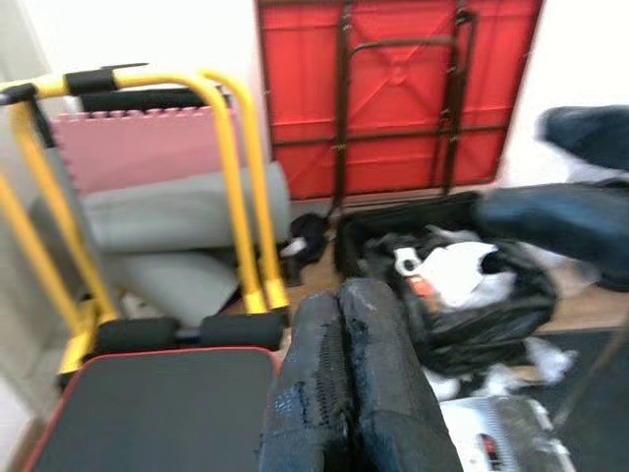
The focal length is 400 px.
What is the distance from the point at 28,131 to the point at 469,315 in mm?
1123

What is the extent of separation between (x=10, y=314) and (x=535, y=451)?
4.334ft

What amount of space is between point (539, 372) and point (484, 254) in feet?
1.108

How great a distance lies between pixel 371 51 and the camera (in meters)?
1.216

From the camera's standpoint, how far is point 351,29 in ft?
3.838

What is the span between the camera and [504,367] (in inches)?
40.38

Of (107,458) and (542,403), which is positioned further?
(542,403)

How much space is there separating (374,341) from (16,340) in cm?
130.5

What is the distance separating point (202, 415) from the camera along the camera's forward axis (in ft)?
1.620

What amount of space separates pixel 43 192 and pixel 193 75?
0.474 meters

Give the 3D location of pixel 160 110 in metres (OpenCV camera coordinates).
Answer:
(-0.497, -0.388, 1.235)

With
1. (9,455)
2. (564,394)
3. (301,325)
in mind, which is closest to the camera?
(301,325)

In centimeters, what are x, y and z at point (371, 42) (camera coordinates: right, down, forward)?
(15.3, -58.0, 119.7)

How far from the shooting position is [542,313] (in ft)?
3.354

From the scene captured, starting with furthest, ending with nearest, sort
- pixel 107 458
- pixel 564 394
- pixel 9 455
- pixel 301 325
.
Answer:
pixel 564 394 > pixel 9 455 > pixel 107 458 > pixel 301 325

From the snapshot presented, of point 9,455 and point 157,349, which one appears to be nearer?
point 157,349

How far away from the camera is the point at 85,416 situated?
50.2cm

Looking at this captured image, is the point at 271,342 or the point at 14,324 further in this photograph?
the point at 14,324

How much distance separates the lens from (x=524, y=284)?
1.086 metres

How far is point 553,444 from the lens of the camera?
2.845 ft

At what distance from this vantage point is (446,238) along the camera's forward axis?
3.957 ft

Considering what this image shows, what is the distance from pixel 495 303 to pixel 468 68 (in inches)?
29.02

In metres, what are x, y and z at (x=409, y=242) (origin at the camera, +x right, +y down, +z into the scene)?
(0.275, 0.022, 1.230)
